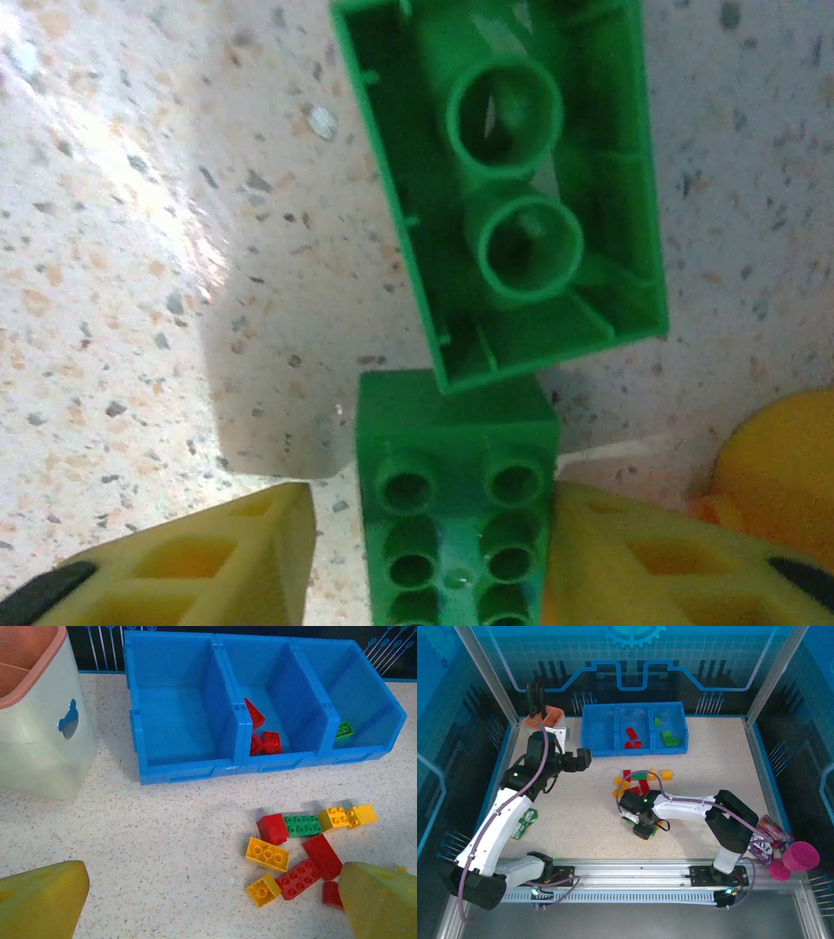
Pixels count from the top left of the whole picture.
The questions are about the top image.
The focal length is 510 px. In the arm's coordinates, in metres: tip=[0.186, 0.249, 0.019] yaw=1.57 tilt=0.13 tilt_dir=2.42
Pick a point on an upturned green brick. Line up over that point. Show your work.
Upturned green brick: pixel (514, 184)
Going straight down, the gripper lands at: (426, 507)
Offset right in the image ~ 0.011 m
Offset up in the image ~ 0.058 m
Image right, in the arm's axes = (cos(yaw), sin(yaw)) = (cos(1.57), sin(1.57)) = (0.001, 1.000)
Image up, in the arm's axes = (-sin(yaw), cos(yaw)) = (-1.000, 0.001)
Move = offset right * image right + offset up * image up = 0.011 * (0.001, 1.000) + 0.058 * (-1.000, 0.001) = (-0.058, 0.011) m
Target = tip + move = (0.186, 0.249) + (-0.058, 0.011) = (0.128, 0.260) m
Length of the move = sqrt((-0.058)**2 + 0.011**2) = 0.059 m
Lined up before the move (within 0.02 m)? 0.059 >= 0.02, so no
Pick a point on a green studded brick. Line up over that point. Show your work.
Green studded brick: pixel (452, 522)
Going straight down, the gripper lands at: (426, 507)
Offset right in the image ~ 0.004 m
Offset up in the image ~ 0.005 m (measured parallel to the ground, though from here the point appears below the landing spot)
Image right, in the arm's axes = (cos(yaw), sin(yaw)) = (cos(1.57), sin(1.57)) = (0.001, 1.000)
Image up, in the arm's axes = (-sin(yaw), cos(yaw)) = (-1.000, 0.001)
Move = offset right * image right + offset up * image up = 0.004 * (0.001, 1.000) + 0.005 * (-1.000, 0.001) = (-0.005, 0.004) m
Target = tip + move = (0.186, 0.249) + (-0.005, 0.004) = (0.181, 0.253) m
Length of the move = sqrt((-0.005)**2 + 0.004**2) = 0.006 m
Lined up before the move (within 0.02 m)? 0.006 < 0.02, so yes
